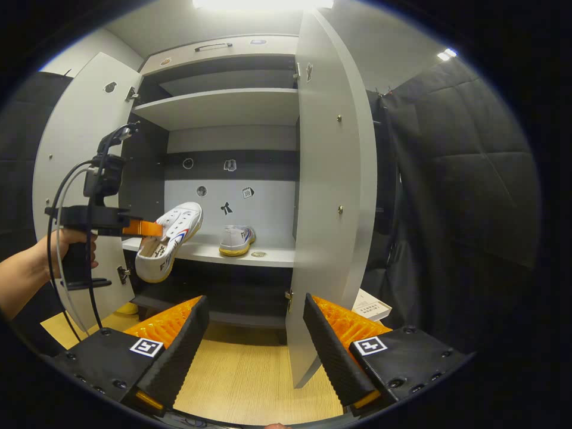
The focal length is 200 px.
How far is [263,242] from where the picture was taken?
55.6cm

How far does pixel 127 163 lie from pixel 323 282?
1.893ft

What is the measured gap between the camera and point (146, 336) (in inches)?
2.39

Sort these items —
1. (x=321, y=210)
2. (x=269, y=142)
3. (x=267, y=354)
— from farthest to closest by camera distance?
(x=269, y=142) → (x=267, y=354) → (x=321, y=210)

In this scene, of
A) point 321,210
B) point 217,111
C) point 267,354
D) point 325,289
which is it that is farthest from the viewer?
point 217,111

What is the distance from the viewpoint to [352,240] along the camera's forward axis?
14.6 centimetres

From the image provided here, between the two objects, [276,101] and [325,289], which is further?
[276,101]

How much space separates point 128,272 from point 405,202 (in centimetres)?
121.2

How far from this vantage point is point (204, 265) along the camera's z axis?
24.84 inches

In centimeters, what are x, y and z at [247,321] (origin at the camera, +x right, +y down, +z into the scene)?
(-8.1, 28.8, 37.9)

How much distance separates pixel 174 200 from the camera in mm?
628

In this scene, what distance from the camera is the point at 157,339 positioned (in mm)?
61

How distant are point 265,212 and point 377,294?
88.9cm

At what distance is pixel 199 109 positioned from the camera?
17.51 inches

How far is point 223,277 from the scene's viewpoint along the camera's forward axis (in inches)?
23.11

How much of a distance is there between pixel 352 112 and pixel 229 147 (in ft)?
1.900

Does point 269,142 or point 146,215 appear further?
point 269,142

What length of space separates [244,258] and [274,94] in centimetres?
46.7

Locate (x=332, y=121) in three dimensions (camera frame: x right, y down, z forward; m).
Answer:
(0.056, -0.116, 0.185)

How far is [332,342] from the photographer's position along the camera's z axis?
0.078 m

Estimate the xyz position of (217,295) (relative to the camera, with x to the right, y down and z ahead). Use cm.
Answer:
(-18.9, 26.5, 47.3)

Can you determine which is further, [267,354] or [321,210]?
[267,354]

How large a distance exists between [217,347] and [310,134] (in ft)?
1.993
